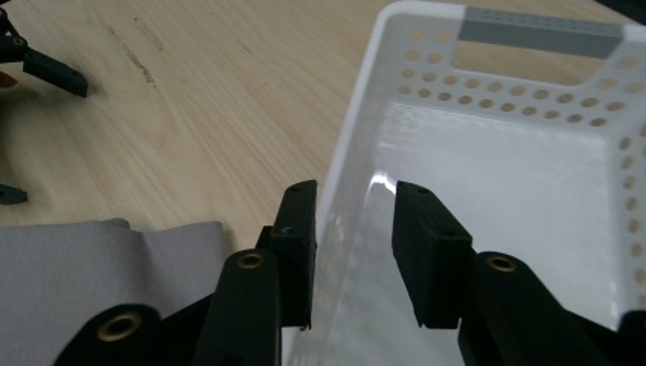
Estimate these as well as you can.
Please tell me the depth of the surface at 235,192 as seen from the camera. Answer in a sentence.
Answer:
The camera sees the surface at 235,192 at a depth of 23.1 cm.
Quick one: depth of the surface at 453,113? Answer in a sentence.
Answer:
From where the picture was taken, the surface at 453,113 is about 24.1 cm away.
How far back from the lens is the white basket at 486,229? Answer in a sentence.
Answer:
From the lens, the white basket at 486,229 is about 20.6 cm away.
